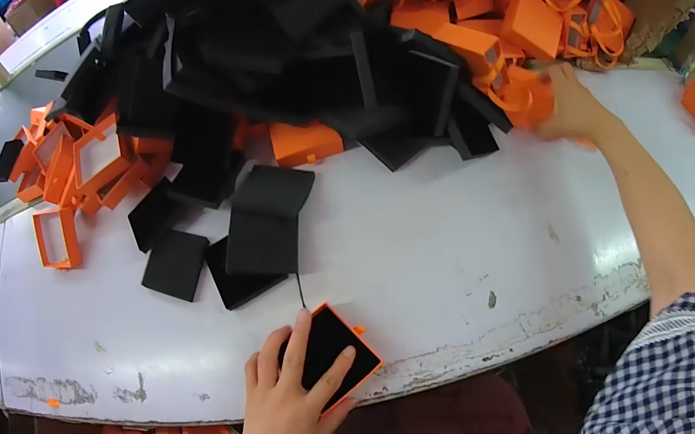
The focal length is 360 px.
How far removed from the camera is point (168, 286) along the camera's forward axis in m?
0.410

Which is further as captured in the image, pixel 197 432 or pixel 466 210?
pixel 197 432

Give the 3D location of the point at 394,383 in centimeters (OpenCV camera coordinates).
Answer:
(4.7, 18.1, 35.3)

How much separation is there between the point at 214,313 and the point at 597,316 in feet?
1.548

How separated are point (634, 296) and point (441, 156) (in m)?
0.331

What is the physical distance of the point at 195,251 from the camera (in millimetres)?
426

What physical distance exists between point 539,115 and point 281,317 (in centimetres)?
43.6

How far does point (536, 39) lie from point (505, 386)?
52.9cm

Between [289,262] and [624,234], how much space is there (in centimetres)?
45.1

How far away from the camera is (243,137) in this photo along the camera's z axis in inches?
17.56

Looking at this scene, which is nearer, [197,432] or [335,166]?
[335,166]

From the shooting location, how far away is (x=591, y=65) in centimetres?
48.2

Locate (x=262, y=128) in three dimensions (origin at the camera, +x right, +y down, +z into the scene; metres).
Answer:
(-0.116, -0.117, 0.460)

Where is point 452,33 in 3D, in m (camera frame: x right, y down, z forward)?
(0.133, -0.244, 0.409)

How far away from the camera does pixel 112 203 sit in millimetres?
429

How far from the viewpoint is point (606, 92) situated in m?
0.475

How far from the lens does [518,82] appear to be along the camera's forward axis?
0.437 meters

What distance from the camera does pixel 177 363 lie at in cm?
38.0

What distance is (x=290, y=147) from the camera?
1.451 feet

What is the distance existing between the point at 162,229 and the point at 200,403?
0.231 metres
